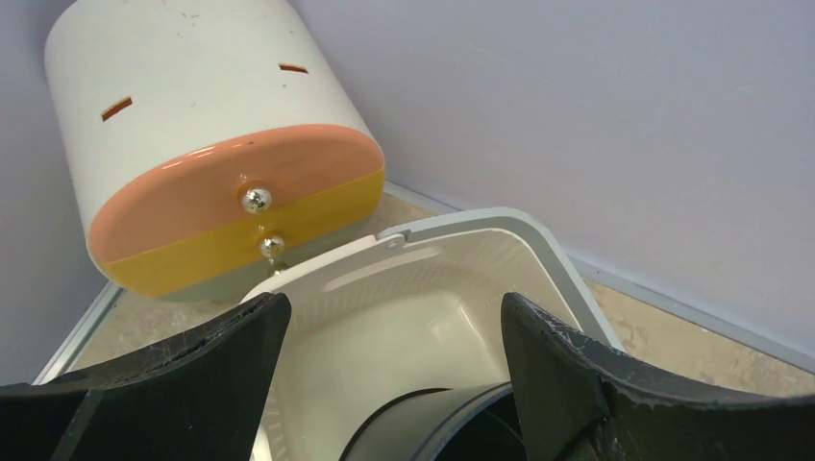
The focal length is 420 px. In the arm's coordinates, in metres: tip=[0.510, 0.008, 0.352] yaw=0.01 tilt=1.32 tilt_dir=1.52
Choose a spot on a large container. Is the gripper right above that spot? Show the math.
Large container: pixel (222, 149)
Going straight down, the gripper lands at: (333, 397)
Offset right in the image ~ -0.091 m
Offset up in the image ~ 0.111 m
Image right, in the arm's axes = (cos(yaw), sin(yaw)) = (cos(0.01), sin(0.01)) = (1.000, 0.010)
Image up, in the arm's axes = (-sin(yaw), cos(yaw)) = (-0.010, 1.000)
Move = offset right * image right + offset up * image up = -0.091 * (1.000, 0.010) + 0.111 * (-0.010, 1.000) = (-0.092, 0.110) m
New position = tip + move = (0.510, 0.008) + (-0.092, 0.110) = (0.418, 0.118) m
Length of the move = sqrt((-0.092)**2 + 0.110**2) = 0.143 m
Lined up (within 0.02 m)? 0.143 >= 0.02, so no
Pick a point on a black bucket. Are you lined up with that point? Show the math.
Black bucket: pixel (442, 424)
Going straight down, the gripper lands at: (333, 397)
Offset right in the image ~ 0.043 m
Offset up in the image ~ -0.036 m
Image right, in the arm's axes = (cos(yaw), sin(yaw)) = (cos(0.01), sin(0.01)) = (1.000, 0.010)
Image up, in the arm's axes = (-sin(yaw), cos(yaw)) = (-0.010, 1.000)
Move = offset right * image right + offset up * image up = 0.043 * (1.000, 0.010) + (-0.036) * (-0.010, 1.000) = (0.043, -0.036) m
New position = tip + move = (0.510, 0.008) + (0.043, -0.036) = (0.553, -0.028) m
Length of the move = sqrt(0.043**2 + (-0.036)**2) = 0.056 m
Lined up (within 0.02 m)? 0.056 >= 0.02, so no
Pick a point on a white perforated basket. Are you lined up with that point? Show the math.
White perforated basket: pixel (394, 331)
Going straight down, the gripper lands at: (333, 397)
Offset right in the image ~ 0.064 m
Offset up in the image ~ 0.073 m
Image right, in the arm's axes = (cos(yaw), sin(yaw)) = (cos(0.01), sin(0.01)) = (1.000, 0.010)
Image up, in the arm's axes = (-sin(yaw), cos(yaw)) = (-0.010, 1.000)
Move = offset right * image right + offset up * image up = 0.064 * (1.000, 0.010) + 0.073 * (-0.010, 1.000) = (0.063, 0.074) m
New position = tip + move = (0.510, 0.008) + (0.063, 0.074) = (0.573, 0.082) m
Length of the move = sqrt(0.063**2 + 0.074**2) = 0.097 m
Lined up (within 0.02 m)? 0.097 >= 0.02, so no
